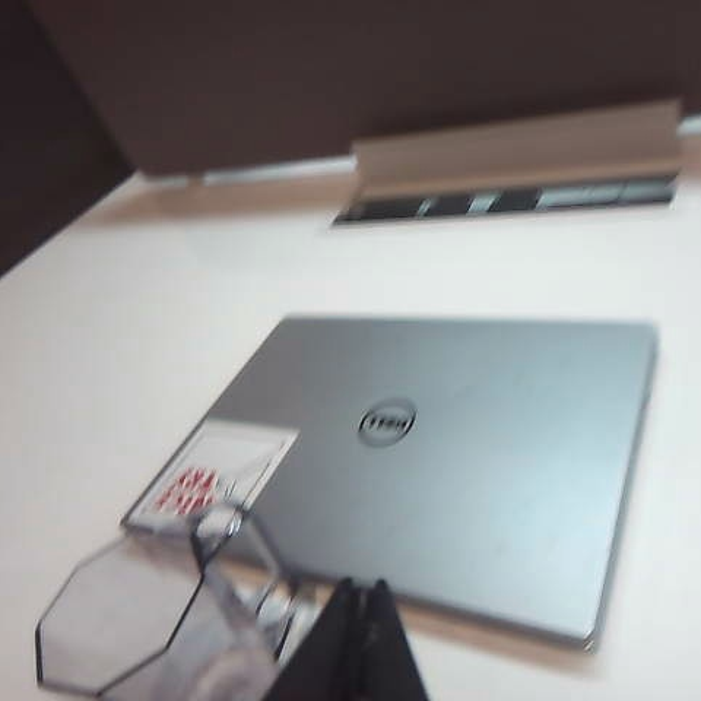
Q: Toward which side edge of the image should the slim silver-grey laptop at (456, 466) be moved to line up with the gripper?
A: left
Q: Express, in the camera's frame, the shift needed to bring the round logo at (387, 419) to the location of the slim silver-grey laptop at (456, 466): left/right, up/down, forward/back. [inches] Positive means right and down and forward.
A: (1.8, 0.9, -2.0)
